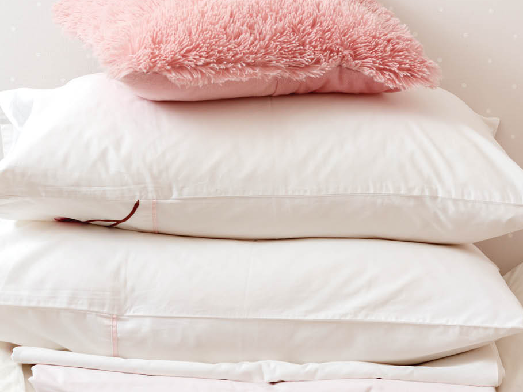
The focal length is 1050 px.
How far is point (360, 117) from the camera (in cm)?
126.9
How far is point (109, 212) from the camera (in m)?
1.235
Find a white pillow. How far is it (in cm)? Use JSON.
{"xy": [228, 296], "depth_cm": 121.0}
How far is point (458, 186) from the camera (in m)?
1.233
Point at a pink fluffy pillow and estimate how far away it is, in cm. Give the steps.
Location: (243, 30)
Opposite edges: (54, 15), (422, 48)
Size in pixels = sqrt((422 - 54)^2 + (48 - 15)^2) = 369 px
Actual size: about 43.3 cm
Distance = focal length * actual size / size in pixels = 1050 * 43.3 / 369 = 123.2 cm
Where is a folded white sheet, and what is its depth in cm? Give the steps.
Location: (269, 369)
Opposite edges: (11, 358), (501, 373)
Size in pixels = sqrt((501 - 11)^2 + (373 - 358)^2) = 490 px
Actual size: about 56.6 cm
Distance = focal length * actual size / size in pixels = 1050 * 56.6 / 490 = 121.3 cm
